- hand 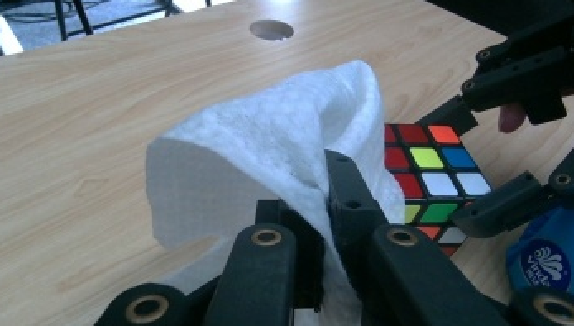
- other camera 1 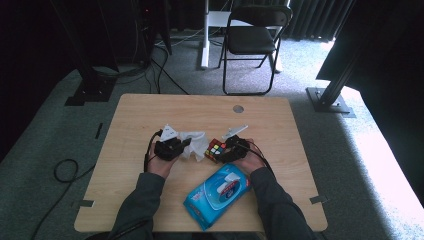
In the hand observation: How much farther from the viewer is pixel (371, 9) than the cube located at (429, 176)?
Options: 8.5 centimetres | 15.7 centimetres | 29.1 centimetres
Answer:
29.1 centimetres
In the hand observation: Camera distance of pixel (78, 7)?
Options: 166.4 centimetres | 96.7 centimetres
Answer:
96.7 centimetres
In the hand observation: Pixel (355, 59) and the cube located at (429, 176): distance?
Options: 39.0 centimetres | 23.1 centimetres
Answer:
23.1 centimetres
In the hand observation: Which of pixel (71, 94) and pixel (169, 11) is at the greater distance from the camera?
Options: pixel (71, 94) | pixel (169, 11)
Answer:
pixel (169, 11)
